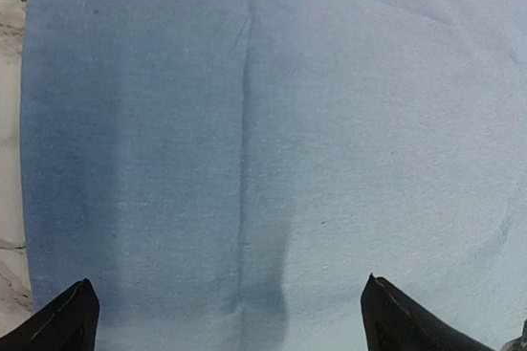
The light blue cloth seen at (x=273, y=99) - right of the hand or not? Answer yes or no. Yes
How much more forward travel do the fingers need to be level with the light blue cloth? 6.8 centimeters
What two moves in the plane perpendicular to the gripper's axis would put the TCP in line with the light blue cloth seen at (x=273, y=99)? 1.9 centimeters right, then 4.4 centimeters up
